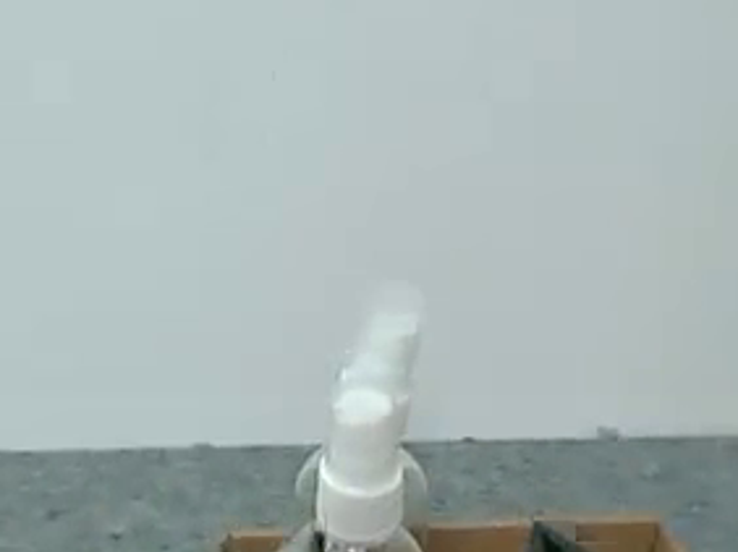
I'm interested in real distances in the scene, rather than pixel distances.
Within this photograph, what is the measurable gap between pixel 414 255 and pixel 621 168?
3.94 inches

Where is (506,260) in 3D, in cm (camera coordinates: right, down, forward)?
(6.3, -0.7, 53.6)

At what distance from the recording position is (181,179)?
50.5cm

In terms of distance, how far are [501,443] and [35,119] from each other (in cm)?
25.4

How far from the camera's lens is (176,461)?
544 mm

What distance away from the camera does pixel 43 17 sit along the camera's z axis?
1.549 feet

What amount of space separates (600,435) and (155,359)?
0.22 m

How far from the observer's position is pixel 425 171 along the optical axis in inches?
20.31

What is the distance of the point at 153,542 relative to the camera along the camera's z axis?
48.4 centimetres

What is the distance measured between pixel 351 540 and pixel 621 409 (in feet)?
0.98

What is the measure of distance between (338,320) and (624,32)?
0.581 feet

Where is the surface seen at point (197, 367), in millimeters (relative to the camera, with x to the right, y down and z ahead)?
(-78, 42, 542)

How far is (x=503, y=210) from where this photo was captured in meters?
0.53

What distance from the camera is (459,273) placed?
0.54 metres

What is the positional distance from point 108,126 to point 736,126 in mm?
271

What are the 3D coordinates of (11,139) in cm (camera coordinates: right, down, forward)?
(-14.3, -5.4, 49.0)

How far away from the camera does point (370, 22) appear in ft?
1.60

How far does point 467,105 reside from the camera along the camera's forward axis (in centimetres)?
50.6
